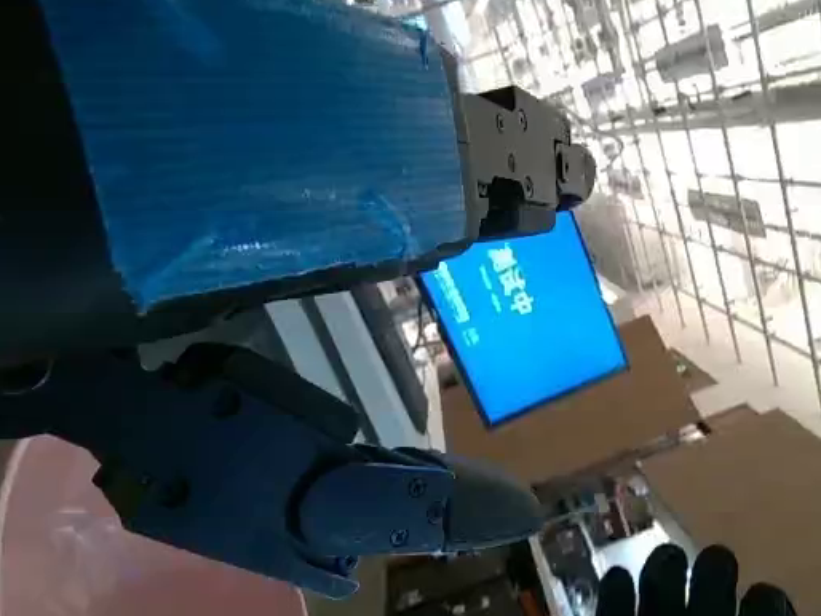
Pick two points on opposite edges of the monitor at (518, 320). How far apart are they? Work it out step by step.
True size ≈ 33.1 cm
Opposite edges: (451, 349), (598, 286)
Apparent size = sqrt((598 - 451)^2 + (349 - 286)^2) = 160 px
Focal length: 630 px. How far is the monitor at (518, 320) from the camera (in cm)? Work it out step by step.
Depth = focal length * true size / apparent size = 630 * 33.1 / 160 = 130.3 cm
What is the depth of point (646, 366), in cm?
340.1
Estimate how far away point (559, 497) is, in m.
3.467
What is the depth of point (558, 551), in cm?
336.3
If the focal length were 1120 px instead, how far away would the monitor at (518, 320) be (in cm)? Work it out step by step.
Depth = focal length * true size / apparent size = 1120 * 33.1 / 160 = 231.7 cm
